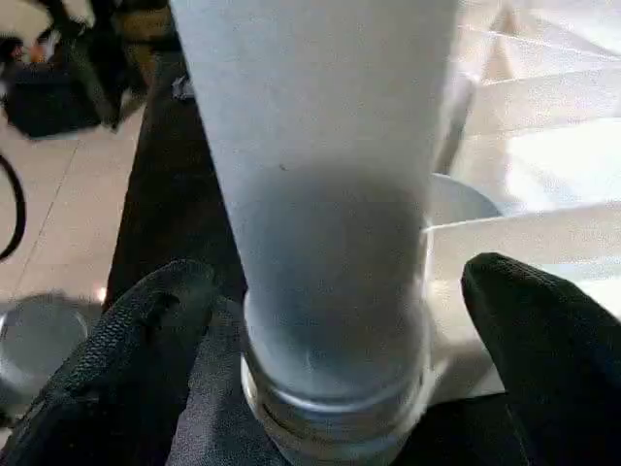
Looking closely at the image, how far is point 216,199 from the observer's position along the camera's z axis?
20.7cm

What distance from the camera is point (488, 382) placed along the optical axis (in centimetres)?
12.7

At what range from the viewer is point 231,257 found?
176 millimetres

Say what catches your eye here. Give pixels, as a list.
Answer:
- corner socket (335, 408)
